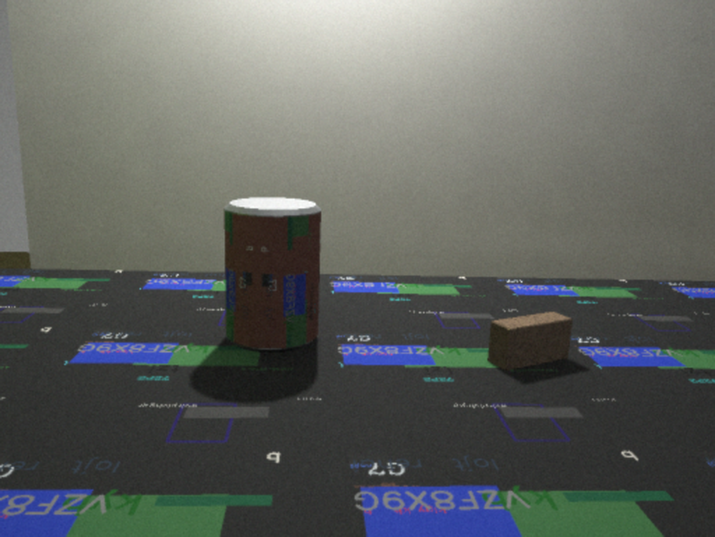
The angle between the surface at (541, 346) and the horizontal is 90 degrees.
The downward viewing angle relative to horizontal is 14 degrees.
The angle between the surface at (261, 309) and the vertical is 0 degrees.
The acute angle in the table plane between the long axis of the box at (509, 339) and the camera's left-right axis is 28 degrees.
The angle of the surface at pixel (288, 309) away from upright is 0 degrees.
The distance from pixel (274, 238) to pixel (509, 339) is 18.5 cm.
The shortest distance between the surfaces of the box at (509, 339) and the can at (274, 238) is 13.5 cm.
